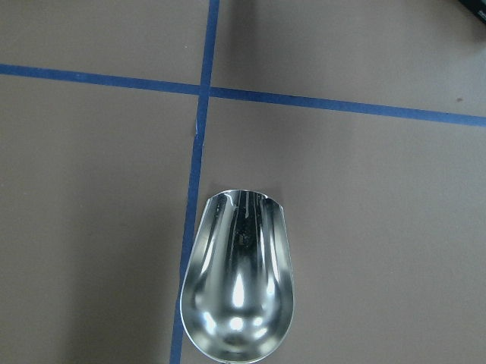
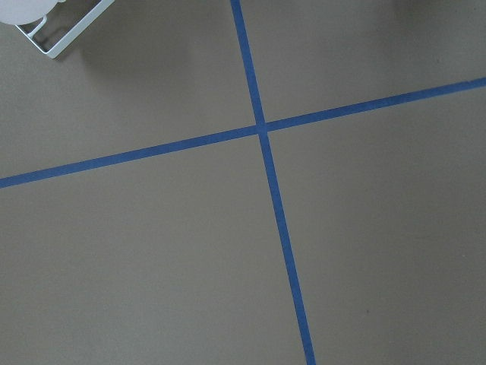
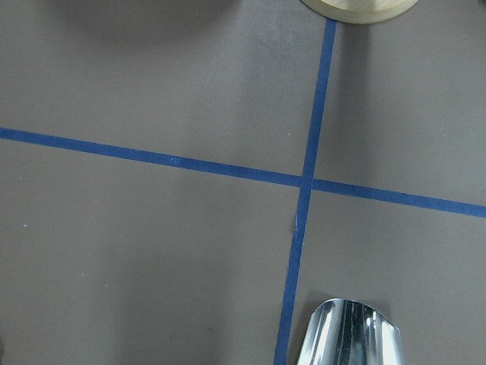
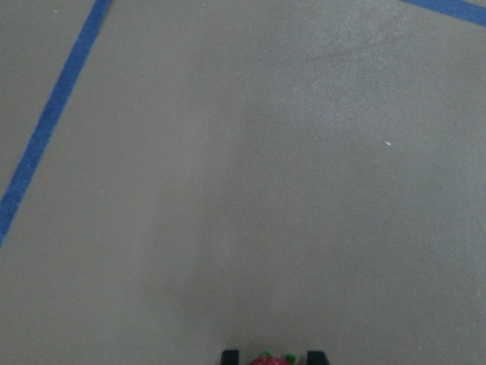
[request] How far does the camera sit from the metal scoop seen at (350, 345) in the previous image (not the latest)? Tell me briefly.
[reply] Roughly 12.6 inches from the viewpoint.
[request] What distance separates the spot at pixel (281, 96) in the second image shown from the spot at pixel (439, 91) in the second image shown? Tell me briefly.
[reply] ~6.8 inches
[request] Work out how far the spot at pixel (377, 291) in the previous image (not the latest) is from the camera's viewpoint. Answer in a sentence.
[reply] It's roughly 13.3 inches from the lens.
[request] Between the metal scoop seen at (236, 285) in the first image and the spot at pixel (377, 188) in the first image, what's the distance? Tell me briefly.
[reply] Somewhere around 6.6 inches.
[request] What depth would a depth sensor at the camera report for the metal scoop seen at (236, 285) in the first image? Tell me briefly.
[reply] About 12.4 inches from the camera.
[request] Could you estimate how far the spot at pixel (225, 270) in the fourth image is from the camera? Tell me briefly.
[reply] Estimated at 6.3 inches.
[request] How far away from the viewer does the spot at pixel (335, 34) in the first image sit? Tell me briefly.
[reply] Looks like 13.9 inches.
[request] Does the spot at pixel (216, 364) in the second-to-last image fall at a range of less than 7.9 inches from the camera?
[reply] no
